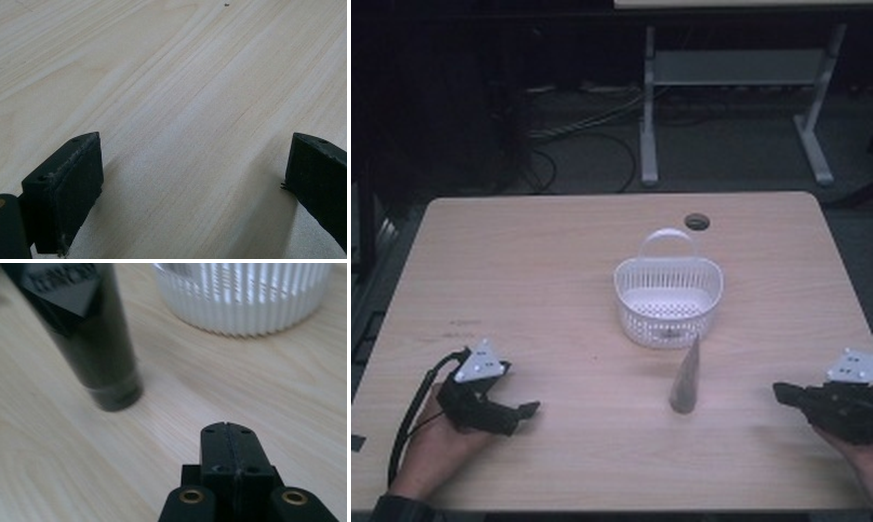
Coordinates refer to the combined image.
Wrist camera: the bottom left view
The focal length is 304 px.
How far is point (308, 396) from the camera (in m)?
0.195
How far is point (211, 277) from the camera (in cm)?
20.0
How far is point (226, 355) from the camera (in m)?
0.227
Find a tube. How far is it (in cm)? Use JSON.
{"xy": [82, 334], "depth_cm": 15.6}
